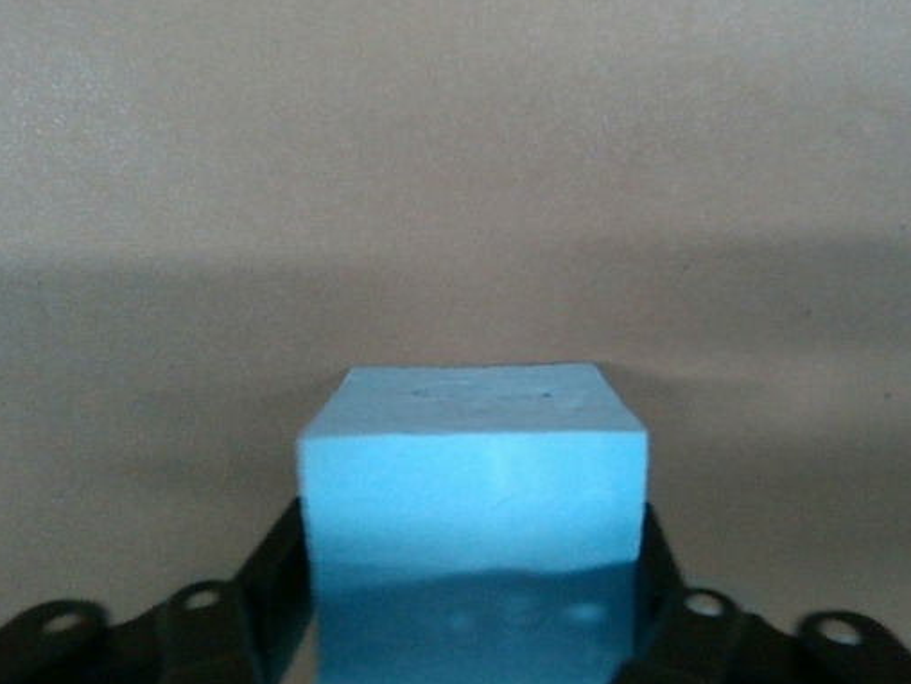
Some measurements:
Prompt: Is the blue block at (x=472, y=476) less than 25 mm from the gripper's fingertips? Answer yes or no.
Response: No.

